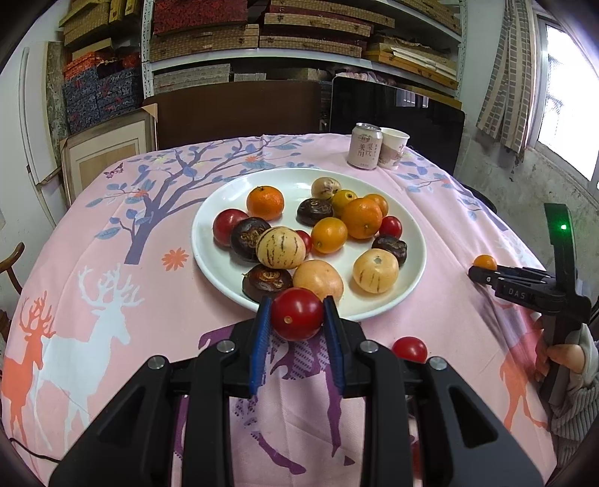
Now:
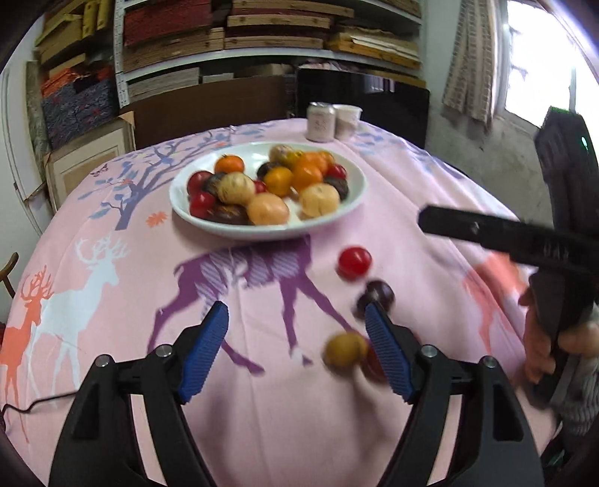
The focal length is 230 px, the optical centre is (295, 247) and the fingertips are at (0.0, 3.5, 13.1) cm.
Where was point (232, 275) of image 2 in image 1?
[271, 359]
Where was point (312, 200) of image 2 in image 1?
[370, 276]
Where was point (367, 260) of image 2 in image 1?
[421, 353]
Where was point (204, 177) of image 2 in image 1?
[236, 219]
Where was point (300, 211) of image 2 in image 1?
[351, 277]
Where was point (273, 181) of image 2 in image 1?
[322, 237]
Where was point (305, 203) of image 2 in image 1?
[362, 277]
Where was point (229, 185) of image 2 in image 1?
[276, 248]
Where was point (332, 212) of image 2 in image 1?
[389, 287]
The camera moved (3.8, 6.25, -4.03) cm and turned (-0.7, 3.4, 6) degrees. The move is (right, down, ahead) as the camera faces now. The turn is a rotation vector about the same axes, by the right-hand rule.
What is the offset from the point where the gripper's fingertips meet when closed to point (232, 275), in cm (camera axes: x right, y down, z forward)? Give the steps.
Match in image 1: (271, 359)
Lens distortion: too large to triangulate
Depth ≈ 20.6 cm
Right of the camera ≈ -5.8 cm
Down from the camera ≈ 2.6 cm
Offset = (right, down, depth) − fingertips = (-5.8, 2.6, 20.6) − (0.0, 3.5, 13.1) = (-5.8, -0.9, 7.5) cm
Between the fingers? no
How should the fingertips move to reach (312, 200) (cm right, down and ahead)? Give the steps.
Match in image 1: (370, 276)
Lens distortion: small
Corrected for the turn = (370, 276) rotated by (0.7, -3.4, -6) degrees = (358, 266)
Parallax in y = 266 − 200 = 66 px
Pixels from centre = 266 − 247 = 19 px
Depth = (focal length × move down − pixels from centre × move ahead) / parallax = (230 × 6.25 − 19 × (-4.03)) / 66 = (1437.5 − (-76.57)) / 66 = 1514.07 / 66 = 22.9 cm
Right of the camera = (x − centre x) × depth / focal length = (312 − 295) × 22.9 / 230 = 1.7 cm
Down from the camera = (y − centre y) × depth / focal length = (200 − 247) × 22.9 / 230 = -4.7 cm
Offset = (right, down, depth) − fingertips = (1.7, -4.7, 22.9) − (0.0, 3.5, 13.1) = (1.7, -8.2, 9.8) cm
Between the fingers? no
